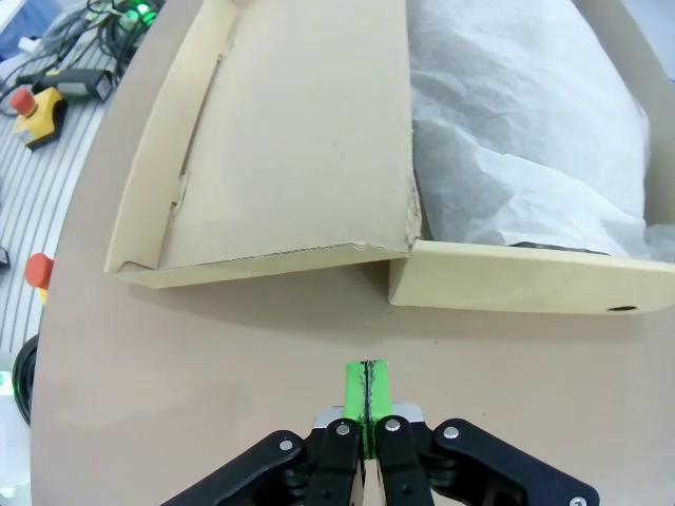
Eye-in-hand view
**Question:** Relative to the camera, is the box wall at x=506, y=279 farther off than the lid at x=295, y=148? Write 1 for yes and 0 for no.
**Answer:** 0

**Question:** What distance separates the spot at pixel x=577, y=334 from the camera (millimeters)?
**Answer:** 248 millimeters

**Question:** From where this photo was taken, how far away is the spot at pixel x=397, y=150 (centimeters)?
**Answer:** 16.7 centimeters

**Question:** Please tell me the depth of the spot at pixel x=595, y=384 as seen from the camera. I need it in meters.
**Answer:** 0.236 meters

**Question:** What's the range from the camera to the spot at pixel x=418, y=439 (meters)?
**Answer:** 0.098 meters

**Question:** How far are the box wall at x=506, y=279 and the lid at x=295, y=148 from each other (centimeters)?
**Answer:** 13.5 centimeters

